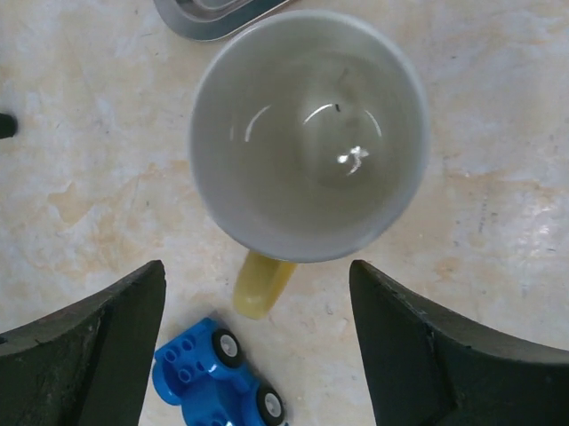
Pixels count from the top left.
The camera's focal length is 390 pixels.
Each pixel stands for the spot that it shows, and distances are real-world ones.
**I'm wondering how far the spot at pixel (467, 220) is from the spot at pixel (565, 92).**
~7.5 cm.

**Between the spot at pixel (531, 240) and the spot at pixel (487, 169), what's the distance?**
~4.3 cm.

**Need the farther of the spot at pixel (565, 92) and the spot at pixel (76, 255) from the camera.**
The spot at pixel (76, 255).

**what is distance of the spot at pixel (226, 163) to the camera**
~14.1 cm.

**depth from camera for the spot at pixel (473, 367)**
~6.5 cm.

